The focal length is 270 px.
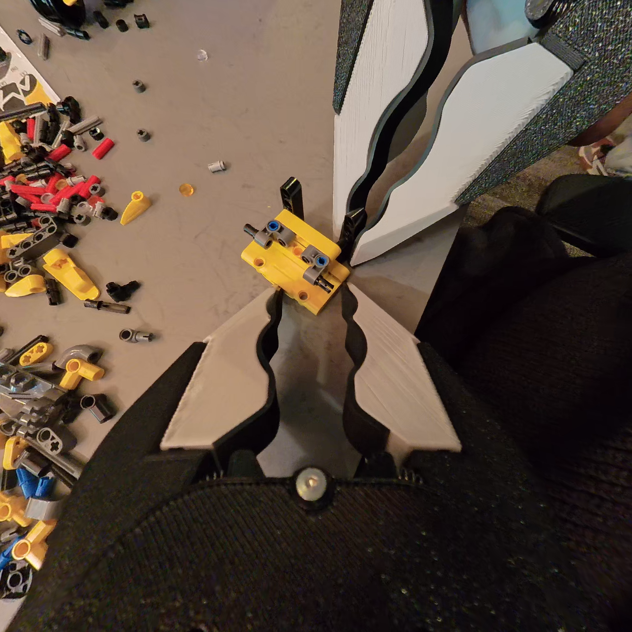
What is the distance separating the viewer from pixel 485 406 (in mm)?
150

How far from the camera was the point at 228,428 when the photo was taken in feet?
0.217

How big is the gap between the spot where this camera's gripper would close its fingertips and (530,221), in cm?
25.5

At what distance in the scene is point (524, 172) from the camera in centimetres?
102.9

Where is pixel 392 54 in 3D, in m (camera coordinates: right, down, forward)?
(0.026, -0.089, 0.090)

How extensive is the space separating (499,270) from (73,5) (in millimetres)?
397

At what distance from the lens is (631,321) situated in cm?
13.7

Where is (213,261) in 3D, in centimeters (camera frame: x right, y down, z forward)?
(-6.2, -3.3, 16.1)

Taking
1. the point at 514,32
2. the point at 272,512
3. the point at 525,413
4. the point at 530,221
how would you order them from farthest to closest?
the point at 530,221 > the point at 525,413 > the point at 514,32 > the point at 272,512

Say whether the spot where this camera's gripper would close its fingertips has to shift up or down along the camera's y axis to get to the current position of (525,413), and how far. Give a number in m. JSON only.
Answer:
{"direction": "down", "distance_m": 0.065}

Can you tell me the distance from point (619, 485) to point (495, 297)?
0.130m

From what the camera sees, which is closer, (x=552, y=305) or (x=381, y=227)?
(x=381, y=227)

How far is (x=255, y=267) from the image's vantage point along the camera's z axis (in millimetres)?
151

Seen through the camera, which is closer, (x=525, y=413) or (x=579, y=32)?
(x=579, y=32)

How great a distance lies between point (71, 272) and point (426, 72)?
0.646 ft

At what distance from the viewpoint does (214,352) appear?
0.090 m

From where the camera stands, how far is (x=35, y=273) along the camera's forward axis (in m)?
0.156

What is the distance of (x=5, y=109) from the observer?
0.192 meters

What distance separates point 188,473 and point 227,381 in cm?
2.6

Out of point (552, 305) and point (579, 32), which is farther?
point (552, 305)

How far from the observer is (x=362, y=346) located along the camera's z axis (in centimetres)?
9.9

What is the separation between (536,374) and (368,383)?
4.93 inches

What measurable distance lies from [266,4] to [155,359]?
287mm

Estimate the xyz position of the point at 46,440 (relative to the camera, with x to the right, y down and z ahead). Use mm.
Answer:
(-133, 61, 131)

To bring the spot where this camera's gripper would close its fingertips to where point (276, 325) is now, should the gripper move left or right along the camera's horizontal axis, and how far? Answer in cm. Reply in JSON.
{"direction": "left", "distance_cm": 2.0}

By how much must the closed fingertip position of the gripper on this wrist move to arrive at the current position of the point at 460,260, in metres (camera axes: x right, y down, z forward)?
(0.132, -0.036, 0.090)

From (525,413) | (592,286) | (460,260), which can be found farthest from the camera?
(460,260)
